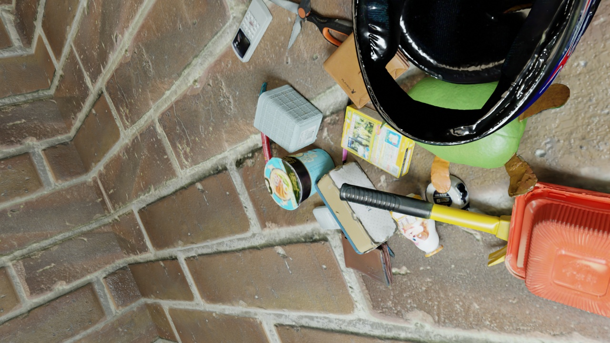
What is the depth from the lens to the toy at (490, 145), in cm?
61.5
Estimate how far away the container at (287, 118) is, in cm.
90.4
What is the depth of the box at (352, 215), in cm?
84.4
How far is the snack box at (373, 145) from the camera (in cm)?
78.5
